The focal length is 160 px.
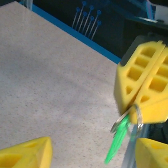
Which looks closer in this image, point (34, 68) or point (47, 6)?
point (34, 68)

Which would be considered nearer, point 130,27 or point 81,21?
point 130,27

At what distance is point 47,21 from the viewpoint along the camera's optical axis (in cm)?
73.9

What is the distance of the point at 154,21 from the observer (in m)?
0.15

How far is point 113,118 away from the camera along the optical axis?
0.53 m

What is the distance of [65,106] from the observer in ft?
1.66

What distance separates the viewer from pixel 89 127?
1.594 feet

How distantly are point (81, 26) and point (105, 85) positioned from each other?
0.33 meters

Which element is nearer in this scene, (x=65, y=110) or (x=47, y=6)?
(x=65, y=110)

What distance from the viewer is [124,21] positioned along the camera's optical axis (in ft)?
0.53

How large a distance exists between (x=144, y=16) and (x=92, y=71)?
11.24 inches

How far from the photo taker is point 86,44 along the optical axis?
0.74m

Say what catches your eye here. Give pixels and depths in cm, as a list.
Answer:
- green key (117,142): 11.6 cm

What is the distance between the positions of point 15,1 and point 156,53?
812 millimetres

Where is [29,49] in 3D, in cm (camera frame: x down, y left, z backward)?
(-12.8, 19.8, -60.3)

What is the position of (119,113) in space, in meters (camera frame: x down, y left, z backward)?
(0.022, -0.027, -0.121)

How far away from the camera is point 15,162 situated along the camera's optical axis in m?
0.07

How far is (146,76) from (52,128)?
1.252ft
